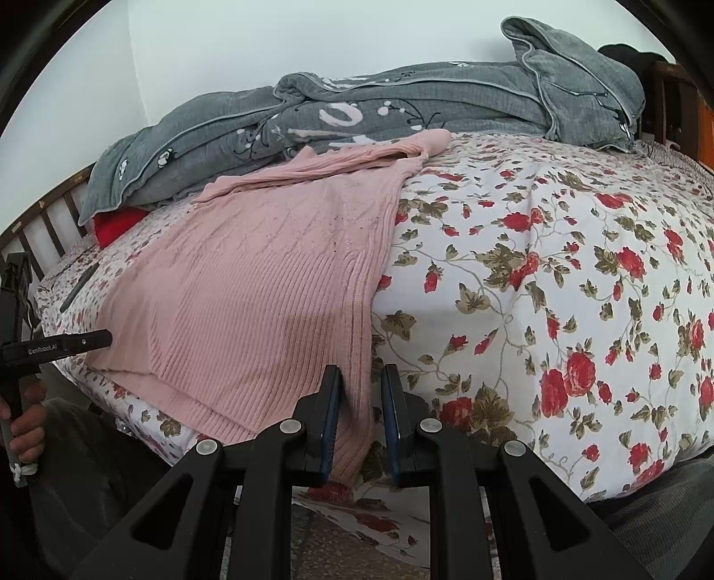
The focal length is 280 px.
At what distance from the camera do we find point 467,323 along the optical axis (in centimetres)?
11.5

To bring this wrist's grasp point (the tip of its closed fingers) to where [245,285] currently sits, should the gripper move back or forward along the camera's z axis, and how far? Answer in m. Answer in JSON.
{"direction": "forward", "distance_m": 0.027}

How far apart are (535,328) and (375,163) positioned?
10.27 inches

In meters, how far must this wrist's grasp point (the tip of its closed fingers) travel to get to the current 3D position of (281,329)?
0.049

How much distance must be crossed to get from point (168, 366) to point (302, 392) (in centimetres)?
10.1

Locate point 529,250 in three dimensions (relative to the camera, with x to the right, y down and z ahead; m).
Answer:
(0.082, -0.027, 0.116)

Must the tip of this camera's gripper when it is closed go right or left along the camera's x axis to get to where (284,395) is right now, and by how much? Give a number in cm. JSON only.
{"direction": "left", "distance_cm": 3.8}

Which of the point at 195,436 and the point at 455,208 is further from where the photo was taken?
the point at 455,208

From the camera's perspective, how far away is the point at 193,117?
0.518m

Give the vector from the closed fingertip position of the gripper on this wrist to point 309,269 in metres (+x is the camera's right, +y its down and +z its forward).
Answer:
(-0.030, -0.056, 0.019)

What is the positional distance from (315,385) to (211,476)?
7.2cm

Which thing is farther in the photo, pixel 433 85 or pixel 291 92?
pixel 291 92

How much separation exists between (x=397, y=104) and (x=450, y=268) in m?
0.523

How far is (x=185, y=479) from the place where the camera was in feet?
0.164

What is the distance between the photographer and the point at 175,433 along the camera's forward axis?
12.2cm

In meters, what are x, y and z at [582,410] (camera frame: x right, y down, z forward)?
(0.096, 0.046, 0.085)

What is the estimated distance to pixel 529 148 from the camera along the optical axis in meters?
0.323

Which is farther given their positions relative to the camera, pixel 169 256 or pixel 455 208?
pixel 169 256

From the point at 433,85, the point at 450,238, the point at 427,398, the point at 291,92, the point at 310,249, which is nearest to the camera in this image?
the point at 427,398

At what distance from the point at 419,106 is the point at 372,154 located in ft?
1.029

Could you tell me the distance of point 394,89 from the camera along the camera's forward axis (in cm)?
44.9

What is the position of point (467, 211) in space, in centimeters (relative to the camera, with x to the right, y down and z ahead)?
(6.5, -5.7, 15.4)

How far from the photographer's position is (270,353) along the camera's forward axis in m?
0.132

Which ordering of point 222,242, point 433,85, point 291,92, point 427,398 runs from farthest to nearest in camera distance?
point 291,92 > point 433,85 > point 222,242 > point 427,398

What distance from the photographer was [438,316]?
0.394 ft

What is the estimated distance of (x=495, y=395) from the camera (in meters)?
0.088

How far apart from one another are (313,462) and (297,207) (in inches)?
7.47
